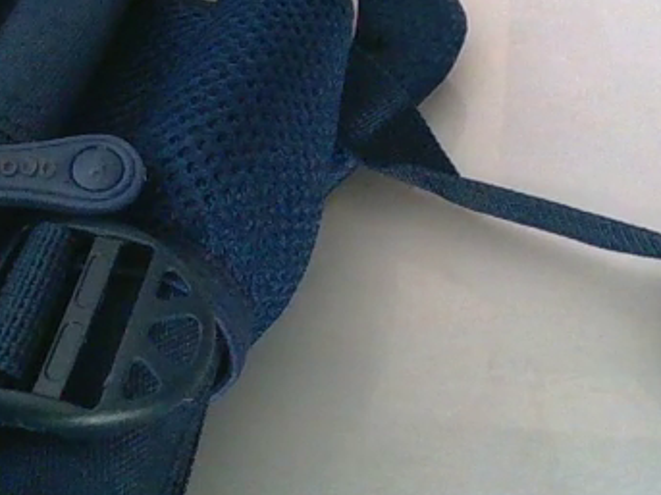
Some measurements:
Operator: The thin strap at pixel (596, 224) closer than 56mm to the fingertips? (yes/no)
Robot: No.
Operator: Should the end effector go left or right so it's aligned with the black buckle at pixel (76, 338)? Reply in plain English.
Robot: From the hand's current position, the black buckle at pixel (76, 338) is to the left.
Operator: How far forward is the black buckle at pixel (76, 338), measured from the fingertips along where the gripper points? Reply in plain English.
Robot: Depth-wise, along the approach, the black buckle at pixel (76, 338) lies in front of the fingers by 0.018m.
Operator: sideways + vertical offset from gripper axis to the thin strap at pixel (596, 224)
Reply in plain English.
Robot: To line the gripper up with the thin strap at pixel (596, 224) in its own frame, it should move 0.070m to the right and 0.022m down.
